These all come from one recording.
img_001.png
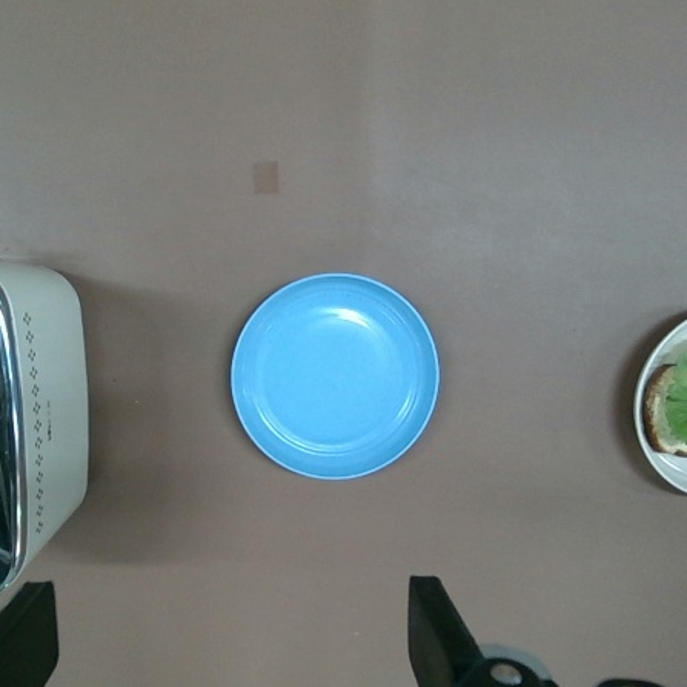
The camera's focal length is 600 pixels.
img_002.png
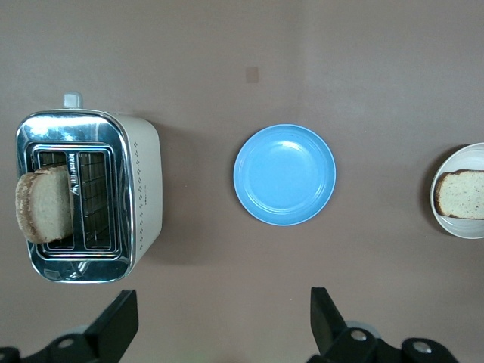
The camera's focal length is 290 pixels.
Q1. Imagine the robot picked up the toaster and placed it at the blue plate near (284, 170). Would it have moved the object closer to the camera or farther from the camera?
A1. farther

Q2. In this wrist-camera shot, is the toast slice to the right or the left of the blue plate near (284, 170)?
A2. right

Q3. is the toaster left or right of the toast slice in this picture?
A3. left

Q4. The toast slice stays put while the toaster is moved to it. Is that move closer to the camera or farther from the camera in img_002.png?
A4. farther

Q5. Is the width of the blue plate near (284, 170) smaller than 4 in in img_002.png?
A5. no

